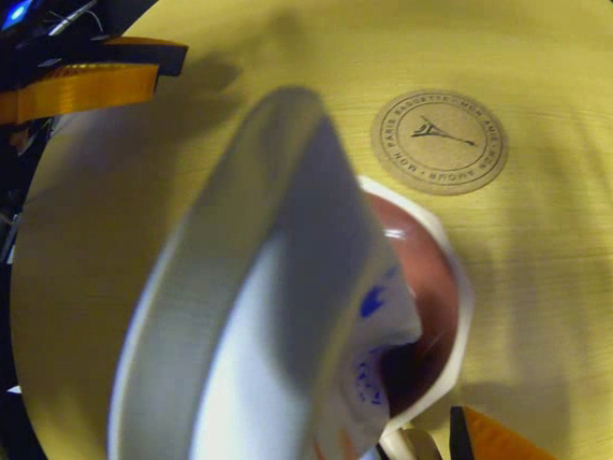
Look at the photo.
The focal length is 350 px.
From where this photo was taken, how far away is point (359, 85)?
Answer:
9 in
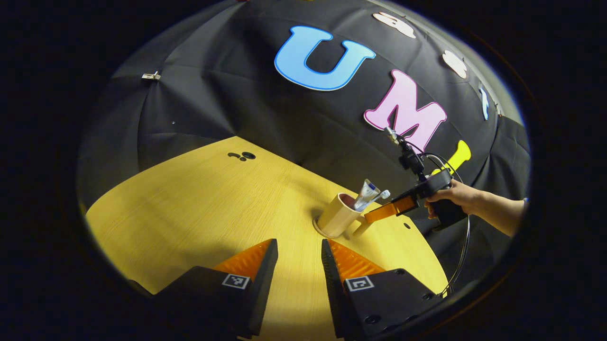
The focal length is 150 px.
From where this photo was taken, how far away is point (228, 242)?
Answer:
8 in
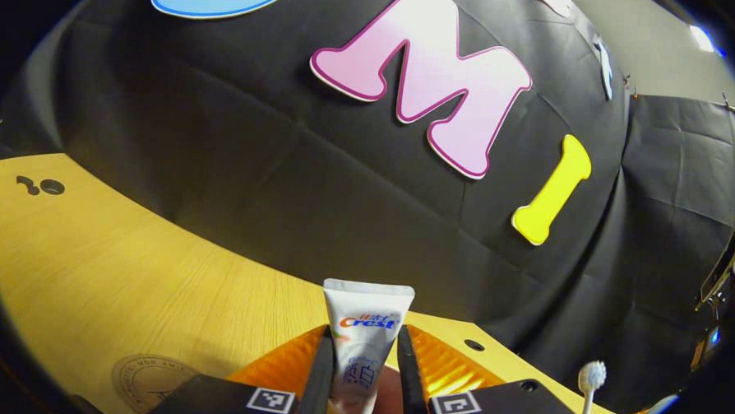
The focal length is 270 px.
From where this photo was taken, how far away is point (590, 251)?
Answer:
24 in
